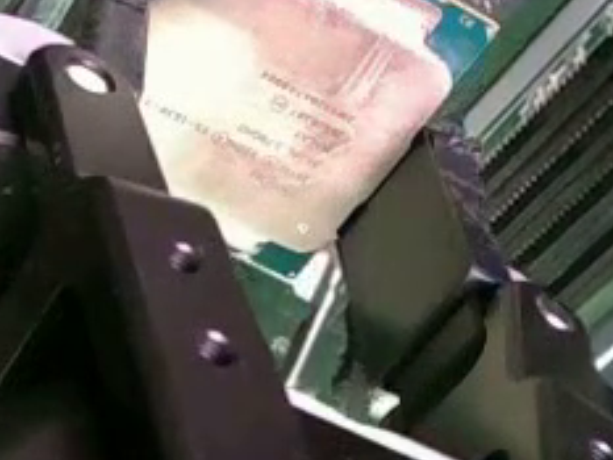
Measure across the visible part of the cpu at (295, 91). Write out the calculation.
True size ≈ 4.3 cm
Edges: (149, 0), (399, 156)
Apparent size = √((399 - 149)² + (156 - 0)²) = 295 px
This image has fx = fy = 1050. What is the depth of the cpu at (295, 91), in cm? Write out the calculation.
Depth = focal length × true size / apparent size = 1050 × 4.3 / 295 = 15.3 cm
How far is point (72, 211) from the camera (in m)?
0.091
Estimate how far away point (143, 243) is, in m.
0.084
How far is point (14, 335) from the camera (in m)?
0.093
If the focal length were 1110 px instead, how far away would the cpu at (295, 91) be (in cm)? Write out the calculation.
Depth = focal length × true size / apparent size = 1110 × 4.3 / 295 = 16.2 cm
